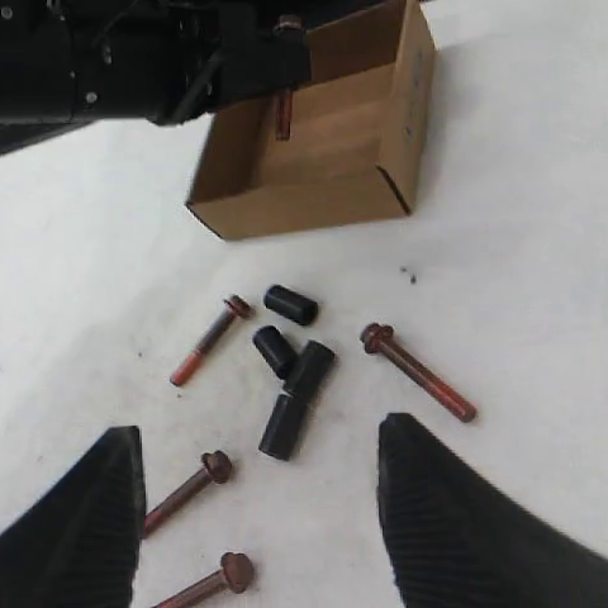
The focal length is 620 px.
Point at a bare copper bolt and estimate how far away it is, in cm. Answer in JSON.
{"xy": [376, 336], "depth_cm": 34.1}
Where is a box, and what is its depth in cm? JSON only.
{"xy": [385, 38], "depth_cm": 46.4}
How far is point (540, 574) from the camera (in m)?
0.065
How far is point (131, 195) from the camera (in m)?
0.569
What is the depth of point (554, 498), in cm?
26.9
